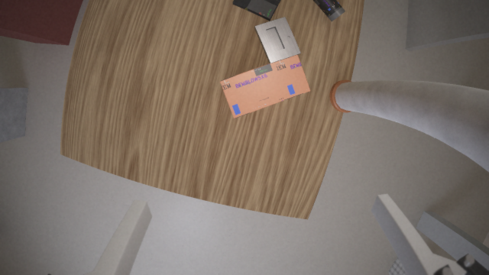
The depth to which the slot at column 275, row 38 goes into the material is 1.2 cm.
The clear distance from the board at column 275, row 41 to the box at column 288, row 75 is 1.5 cm.
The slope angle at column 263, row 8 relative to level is 0 deg.
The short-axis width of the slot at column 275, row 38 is 2.7 cm.
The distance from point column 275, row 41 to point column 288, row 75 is 21.7 cm.
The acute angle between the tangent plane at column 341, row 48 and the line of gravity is 90 deg.
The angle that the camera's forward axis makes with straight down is 10 deg.
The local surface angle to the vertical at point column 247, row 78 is 90 deg.
